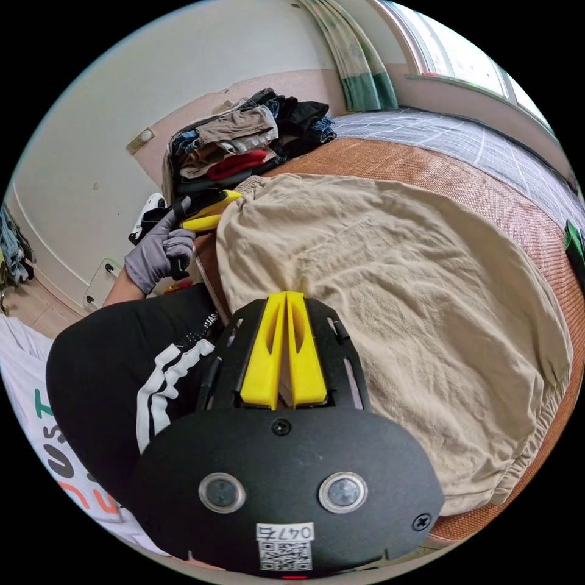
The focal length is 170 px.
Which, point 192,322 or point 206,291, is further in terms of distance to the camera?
point 206,291

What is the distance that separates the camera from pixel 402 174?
9.70 inches

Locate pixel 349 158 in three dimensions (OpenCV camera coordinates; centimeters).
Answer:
(14.2, -34.9, 33.7)

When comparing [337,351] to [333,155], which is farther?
[333,155]

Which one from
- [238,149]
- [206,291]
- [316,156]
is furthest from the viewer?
[316,156]

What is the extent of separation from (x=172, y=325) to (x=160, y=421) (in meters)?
0.097

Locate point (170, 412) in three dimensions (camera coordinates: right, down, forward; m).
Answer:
(-0.106, 0.099, 0.104)

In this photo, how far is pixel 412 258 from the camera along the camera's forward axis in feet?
0.488

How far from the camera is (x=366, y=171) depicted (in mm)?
282

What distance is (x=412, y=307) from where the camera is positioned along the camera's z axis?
127 mm

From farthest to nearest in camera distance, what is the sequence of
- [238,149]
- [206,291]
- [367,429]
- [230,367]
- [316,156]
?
[316,156], [238,149], [206,291], [230,367], [367,429]

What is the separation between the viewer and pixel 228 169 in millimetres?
384

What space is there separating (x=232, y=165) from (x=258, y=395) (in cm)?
53.9

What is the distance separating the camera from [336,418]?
0.152 ft

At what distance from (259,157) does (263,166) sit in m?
0.040

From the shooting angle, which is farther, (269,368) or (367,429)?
(269,368)

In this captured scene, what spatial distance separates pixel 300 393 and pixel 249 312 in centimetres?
5.5

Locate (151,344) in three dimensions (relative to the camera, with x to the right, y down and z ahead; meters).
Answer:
(-0.126, 0.042, 0.118)

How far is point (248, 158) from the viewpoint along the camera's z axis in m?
0.379

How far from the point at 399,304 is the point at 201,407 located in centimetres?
15.5

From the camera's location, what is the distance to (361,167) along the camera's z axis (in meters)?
0.298

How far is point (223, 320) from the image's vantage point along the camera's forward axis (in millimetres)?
222

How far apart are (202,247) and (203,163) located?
0.819 feet
